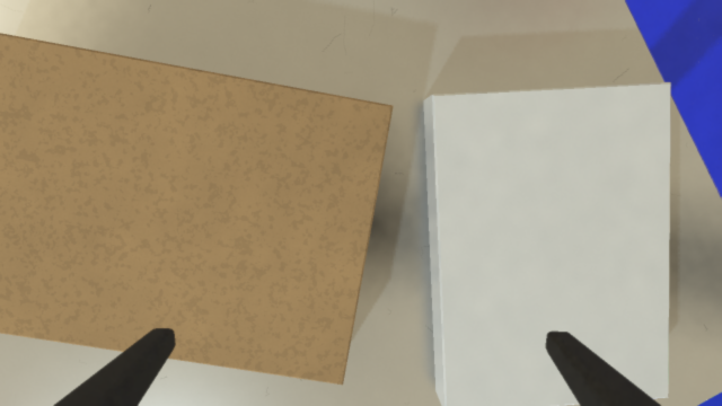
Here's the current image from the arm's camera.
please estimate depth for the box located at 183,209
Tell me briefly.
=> It's about 7.4 inches away.
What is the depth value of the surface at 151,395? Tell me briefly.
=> 8.9 inches or so.
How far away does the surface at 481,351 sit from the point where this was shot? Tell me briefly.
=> Its depth is about 8.1 inches.
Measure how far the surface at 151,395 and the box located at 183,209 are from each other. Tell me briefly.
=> The distance is about 4.0 inches.
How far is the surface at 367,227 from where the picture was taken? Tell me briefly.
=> The surface at 367,227 sits about 7.5 inches away.
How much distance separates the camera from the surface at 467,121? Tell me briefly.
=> 7.7 inches from the camera.
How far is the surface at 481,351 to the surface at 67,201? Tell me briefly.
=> About 7.2 inches apart.
